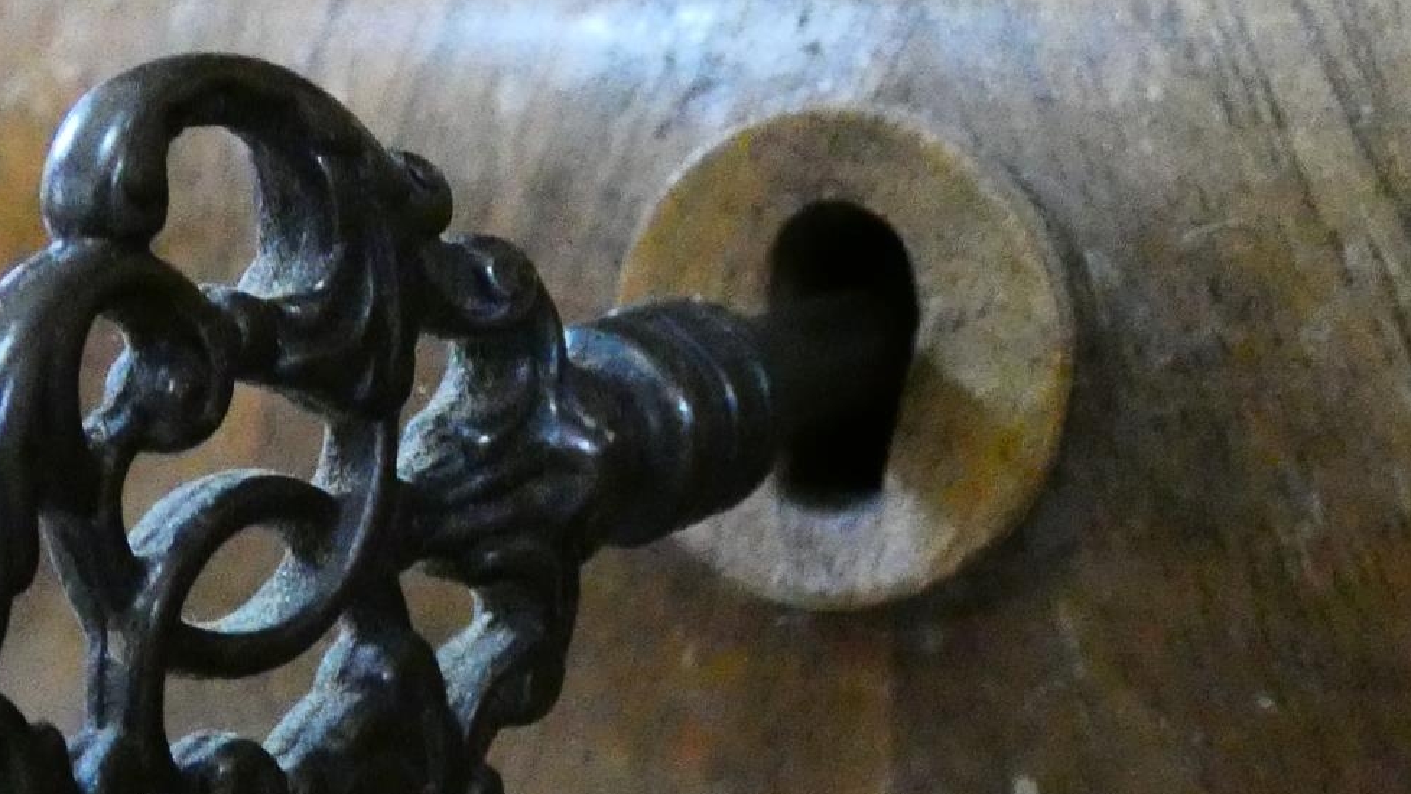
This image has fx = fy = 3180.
width (the round escutcheon plate at pixel (952, 365)): 22mm.
length (the keyhole at pixel (841, 348)): 15mm.
